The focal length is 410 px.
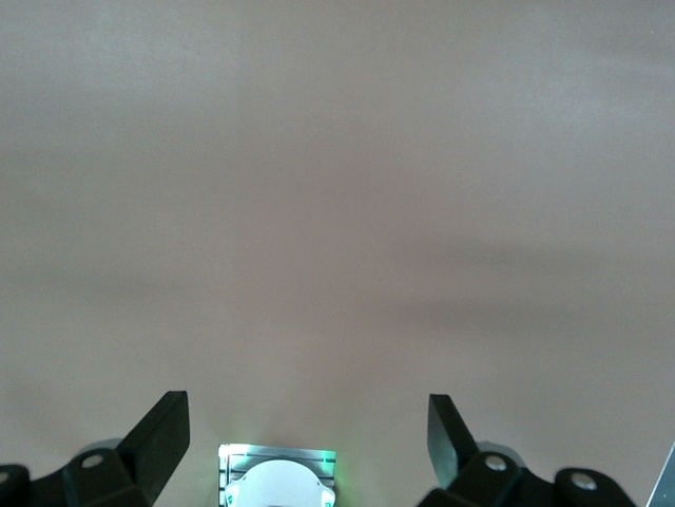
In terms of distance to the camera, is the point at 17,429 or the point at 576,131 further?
the point at 17,429

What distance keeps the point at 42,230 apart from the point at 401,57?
535mm

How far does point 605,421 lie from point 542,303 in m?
0.255

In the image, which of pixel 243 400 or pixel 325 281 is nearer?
pixel 325 281

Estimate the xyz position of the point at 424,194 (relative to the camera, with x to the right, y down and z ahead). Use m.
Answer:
(0.115, -0.082, 0.559)

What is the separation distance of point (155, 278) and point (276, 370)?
226mm

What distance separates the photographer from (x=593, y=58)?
51.5 cm

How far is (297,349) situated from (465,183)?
0.343 m

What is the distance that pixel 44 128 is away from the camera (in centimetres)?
52.2

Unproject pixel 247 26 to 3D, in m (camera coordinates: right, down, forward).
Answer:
(-0.114, -0.279, 0.495)

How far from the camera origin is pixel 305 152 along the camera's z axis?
53.9 cm

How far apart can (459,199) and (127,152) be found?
44.9cm

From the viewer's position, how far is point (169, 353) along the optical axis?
618mm

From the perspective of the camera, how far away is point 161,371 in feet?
2.056

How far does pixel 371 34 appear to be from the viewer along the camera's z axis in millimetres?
501

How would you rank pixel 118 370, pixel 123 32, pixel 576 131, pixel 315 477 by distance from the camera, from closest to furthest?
pixel 123 32, pixel 576 131, pixel 118 370, pixel 315 477

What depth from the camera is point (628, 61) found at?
0.517m

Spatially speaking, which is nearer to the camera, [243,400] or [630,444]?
[243,400]

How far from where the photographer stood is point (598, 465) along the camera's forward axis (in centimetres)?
69.8

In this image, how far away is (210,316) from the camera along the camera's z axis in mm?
602

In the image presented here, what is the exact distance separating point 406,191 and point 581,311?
0.330m

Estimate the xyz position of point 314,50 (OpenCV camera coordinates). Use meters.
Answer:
(-0.032, -0.254, 0.504)

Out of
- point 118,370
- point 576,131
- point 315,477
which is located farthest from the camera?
point 315,477
